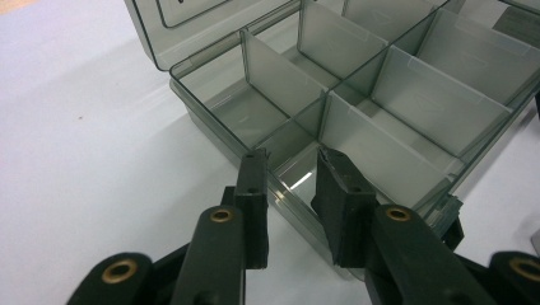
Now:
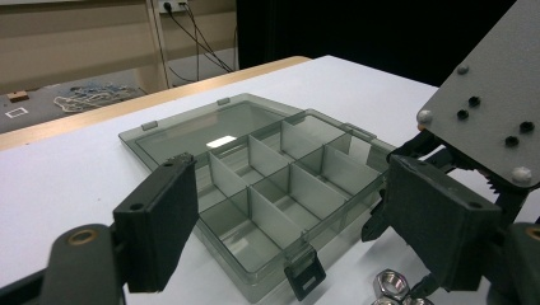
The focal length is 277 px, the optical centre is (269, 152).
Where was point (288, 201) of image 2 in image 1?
[370, 107]
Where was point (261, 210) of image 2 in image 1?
[352, 132]
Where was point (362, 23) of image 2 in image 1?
out of view
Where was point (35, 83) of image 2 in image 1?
out of view
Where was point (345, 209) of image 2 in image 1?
[503, 127]
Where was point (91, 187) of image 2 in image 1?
[65, 99]
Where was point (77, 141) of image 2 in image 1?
[26, 25]
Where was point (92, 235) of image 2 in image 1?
on the gripper
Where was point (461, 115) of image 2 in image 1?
moved
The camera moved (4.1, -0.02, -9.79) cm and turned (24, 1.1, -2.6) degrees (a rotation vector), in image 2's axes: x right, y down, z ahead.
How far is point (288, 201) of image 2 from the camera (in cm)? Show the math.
Same point in image 1: (370, 107)
Lens distortion: small
With the camera's turn undone = (370, 107) rotated by (-24, -1.1, 2.6) degrees = (366, 230)
Parallax in x = 366 - 288 = 78 px
Pixels from centre = 366 - 269 = 97 px
Depth = (focal length · move right - pixels from centre · move ahead) / parallax = (277 · 4.1 - 97 · (-9.79)) / 78 = (1135.7 - (-949.63)) / 78 = 2085.33 / 78 = 26.7 cm
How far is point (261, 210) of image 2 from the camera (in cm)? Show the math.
Same point in image 1: (352, 132)
Lens distortion: small
With the camera's turn undone = (352, 132) rotated by (-24, -1.1, 2.6) degrees = (349, 256)
Parallax in x = 349 - 261 = 88 px
Pixels from centre = 349 - 269 = 80 px
Depth = (focal length · move right - pixels from centre · move ahead) / parallax = (277 · 4.1 - 80 · (-9.79)) / 88 = (1135.7 - (-783.2)) / 88 = 1918.9 / 88 = 21.8 cm
